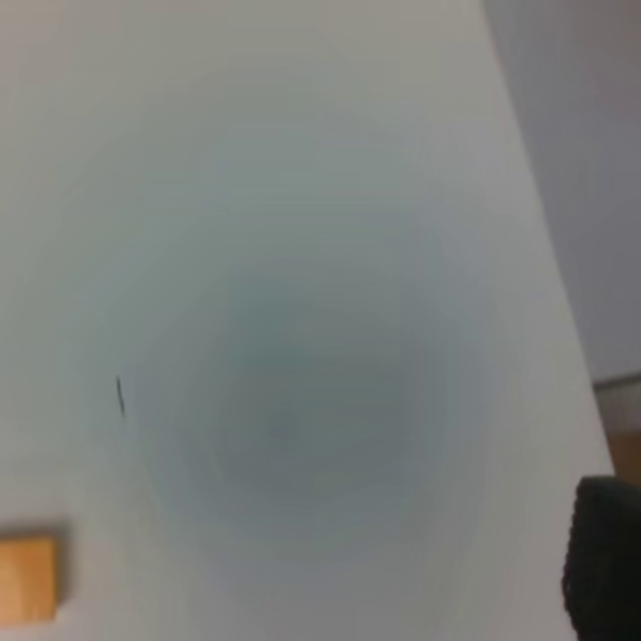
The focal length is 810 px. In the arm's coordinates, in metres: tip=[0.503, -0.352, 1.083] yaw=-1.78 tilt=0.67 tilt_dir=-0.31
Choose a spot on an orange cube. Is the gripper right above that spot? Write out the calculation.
Orange cube: at (12, 578)
Where the gripper would land: (163, 542)
Offset right in the image: about -0.071 m
Offset up in the image: about -0.016 m
Image right, in the arm's axes = (cos(yaw), sin(yaw)) = (cos(-1.78), sin(-1.78)) = (-0.208, -0.978)
Image up, in the arm's axes = (-sin(yaw), cos(yaw)) = (0.978, -0.208)
Move = offset right * image right + offset up * image up = -0.071 * (-0.208, -0.978) + (-0.016) * (0.978, -0.208) = (-0.001, 0.073) m
Goal = tip + move = (0.503, -0.352) + (-0.001, 0.073) = (0.502, -0.279) m
Distance to move = sqrt((-0.001)^2 + 0.073^2) = 0.073 m
Lined up (within 0.02 m)? 0.073 >= 0.02, so no
